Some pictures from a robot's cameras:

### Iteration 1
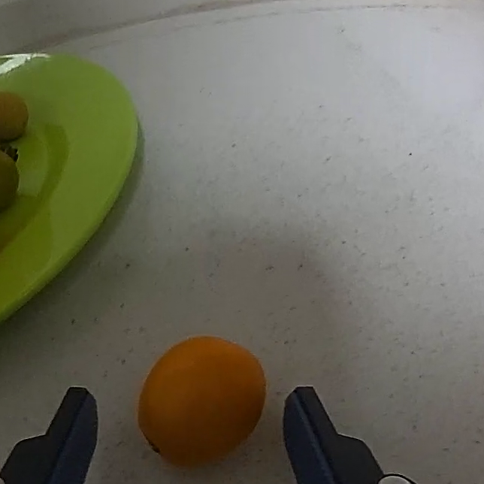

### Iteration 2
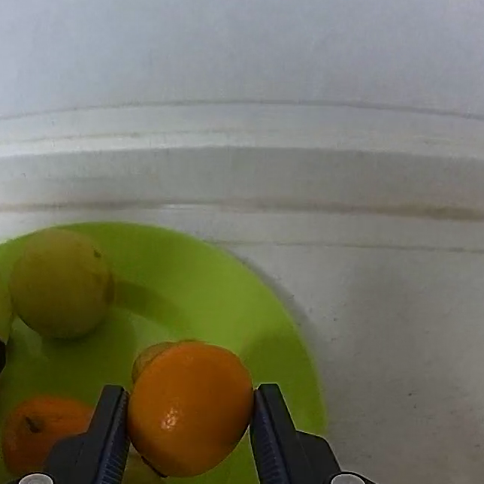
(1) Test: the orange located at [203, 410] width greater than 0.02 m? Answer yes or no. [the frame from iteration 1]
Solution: yes
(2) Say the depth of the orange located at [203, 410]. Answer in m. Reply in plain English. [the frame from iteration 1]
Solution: Looks like 0.109 m.
